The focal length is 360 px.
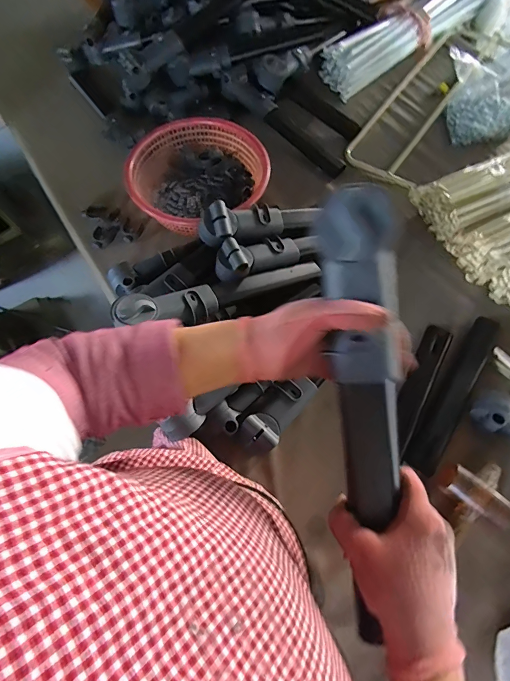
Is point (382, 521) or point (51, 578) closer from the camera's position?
point (51, 578)

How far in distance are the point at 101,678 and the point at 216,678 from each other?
0.184 feet

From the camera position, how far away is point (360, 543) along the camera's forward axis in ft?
0.959

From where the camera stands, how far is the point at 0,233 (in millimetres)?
1480

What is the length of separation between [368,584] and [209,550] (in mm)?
155

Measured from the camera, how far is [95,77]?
1.048 metres

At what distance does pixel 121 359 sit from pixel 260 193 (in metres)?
0.551

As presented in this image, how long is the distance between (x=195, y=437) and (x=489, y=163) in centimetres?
83.8

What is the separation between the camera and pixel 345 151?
0.924 m

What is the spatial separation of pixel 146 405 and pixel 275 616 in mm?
188

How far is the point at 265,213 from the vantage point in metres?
0.703

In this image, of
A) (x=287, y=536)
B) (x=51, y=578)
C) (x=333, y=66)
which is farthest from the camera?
(x=333, y=66)

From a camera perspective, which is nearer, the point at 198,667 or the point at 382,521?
the point at 198,667

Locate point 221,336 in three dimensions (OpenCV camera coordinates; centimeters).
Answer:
(-3.0, -0.3, 31.6)

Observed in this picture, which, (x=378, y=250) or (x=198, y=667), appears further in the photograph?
(x=378, y=250)

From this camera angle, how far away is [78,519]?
0.566 ft

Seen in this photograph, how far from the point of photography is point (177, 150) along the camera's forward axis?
2.791 feet

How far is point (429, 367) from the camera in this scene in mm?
659

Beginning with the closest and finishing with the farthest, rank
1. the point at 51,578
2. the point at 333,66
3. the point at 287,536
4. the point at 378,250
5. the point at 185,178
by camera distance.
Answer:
the point at 51,578, the point at 378,250, the point at 287,536, the point at 185,178, the point at 333,66

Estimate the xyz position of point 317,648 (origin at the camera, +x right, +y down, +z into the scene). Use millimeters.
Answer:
(38, 189, 220)

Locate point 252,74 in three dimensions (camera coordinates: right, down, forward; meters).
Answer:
(-0.007, -0.666, 0.895)

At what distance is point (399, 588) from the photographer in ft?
0.877

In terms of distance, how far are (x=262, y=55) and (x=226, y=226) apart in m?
0.560
